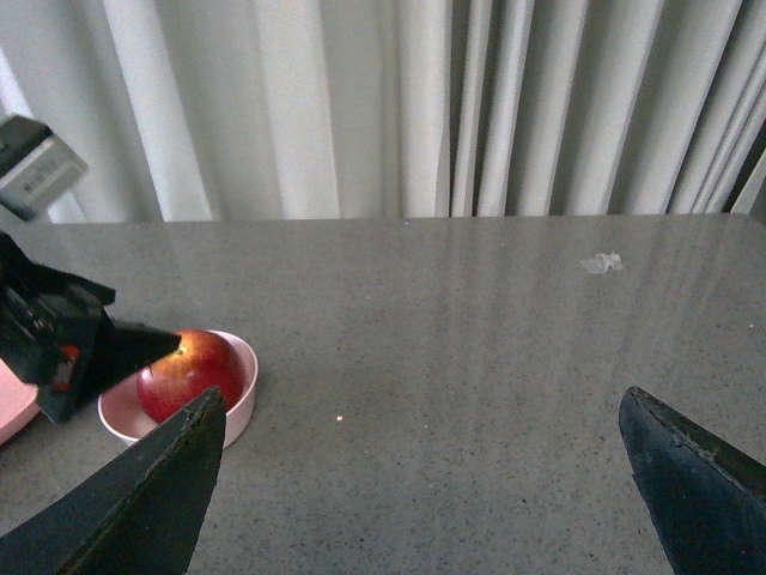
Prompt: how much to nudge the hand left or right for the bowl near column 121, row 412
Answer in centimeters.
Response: For the bowl near column 121, row 412: 20.5 cm to the left.

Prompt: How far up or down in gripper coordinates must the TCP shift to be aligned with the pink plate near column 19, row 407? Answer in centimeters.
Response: In the gripper's frame, the vertical correction needed to align with the pink plate near column 19, row 407 is 21.6 cm down.

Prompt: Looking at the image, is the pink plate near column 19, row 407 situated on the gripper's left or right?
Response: Left, as far as I can tell.

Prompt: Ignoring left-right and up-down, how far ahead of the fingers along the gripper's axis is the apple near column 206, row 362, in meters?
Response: Around 0.196 m to go.

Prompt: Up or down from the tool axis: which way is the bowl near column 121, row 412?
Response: For pointing at the bowl near column 121, row 412, the required vertical shift in gripper coordinates is down.

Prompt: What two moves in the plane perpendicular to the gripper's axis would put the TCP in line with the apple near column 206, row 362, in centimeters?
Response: The in-plane displacement from the gripper axis to the apple near column 206, row 362 amounts to 13.6 cm to the left and 14.6 cm down.

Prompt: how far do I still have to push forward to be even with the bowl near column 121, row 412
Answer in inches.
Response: 7.3 in.

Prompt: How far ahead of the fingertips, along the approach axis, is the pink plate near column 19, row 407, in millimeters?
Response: 222 mm along the approach axis.

